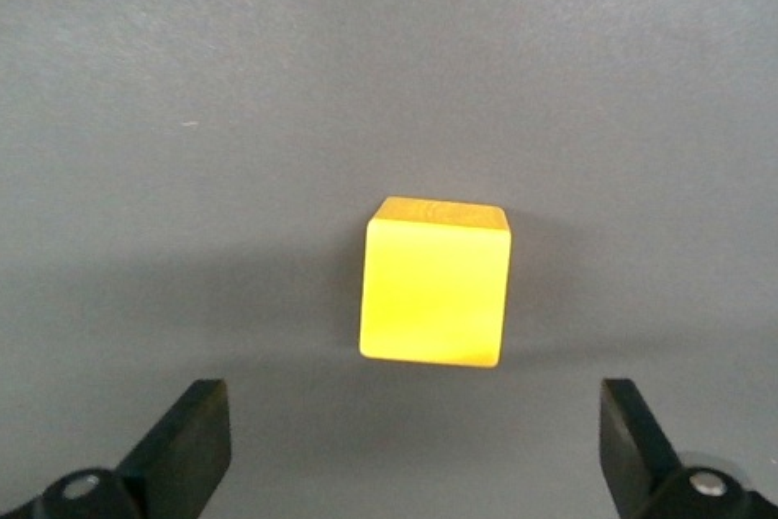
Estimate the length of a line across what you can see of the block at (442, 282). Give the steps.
Actual size ≈ 4.9 cm
Opposite edges: (363, 276), (506, 288)
Size in pixels = √((506 - 363)² + (288 - 276)²) = 144 px
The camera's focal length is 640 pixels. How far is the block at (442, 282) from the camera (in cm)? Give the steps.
Distance from the camera = focal length · actual size / size in pixels = 640 · 4.9 / 144 = 21.8 cm
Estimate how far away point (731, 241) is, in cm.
26.5
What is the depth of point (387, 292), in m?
0.22
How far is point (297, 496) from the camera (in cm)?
28.1
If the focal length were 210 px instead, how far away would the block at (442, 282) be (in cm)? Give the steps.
Distance from the camera = focal length · actual size / size in pixels = 210 · 4.9 / 144 = 7.1 cm
